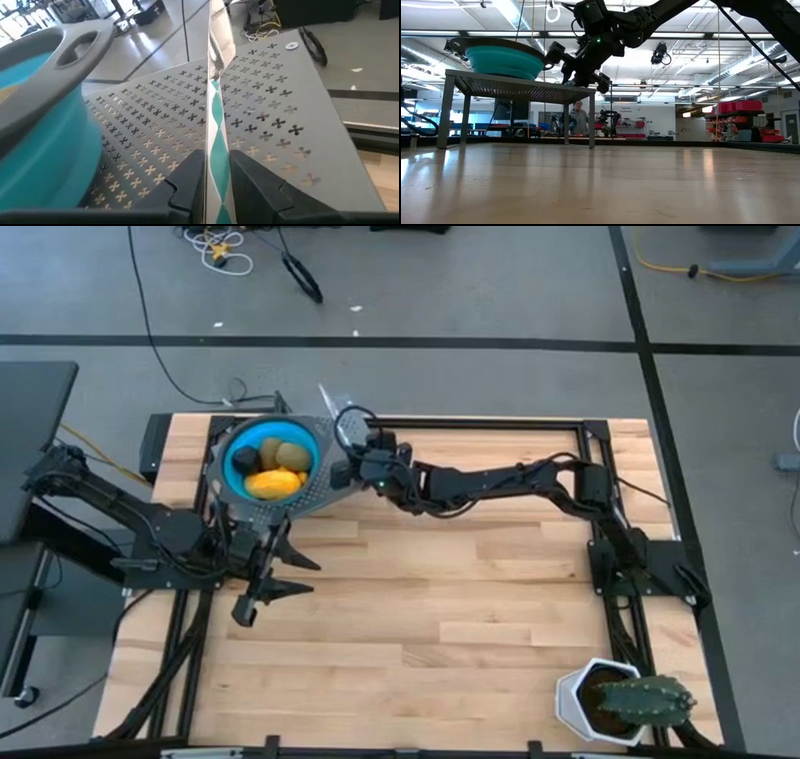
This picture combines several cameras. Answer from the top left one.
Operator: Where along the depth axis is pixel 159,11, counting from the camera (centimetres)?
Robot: The depth is 415.6 centimetres.
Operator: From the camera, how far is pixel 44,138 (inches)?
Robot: It's roughly 4.3 inches from the lens.
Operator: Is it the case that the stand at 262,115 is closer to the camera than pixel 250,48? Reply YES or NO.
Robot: YES
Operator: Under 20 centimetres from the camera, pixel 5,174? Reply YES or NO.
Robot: YES
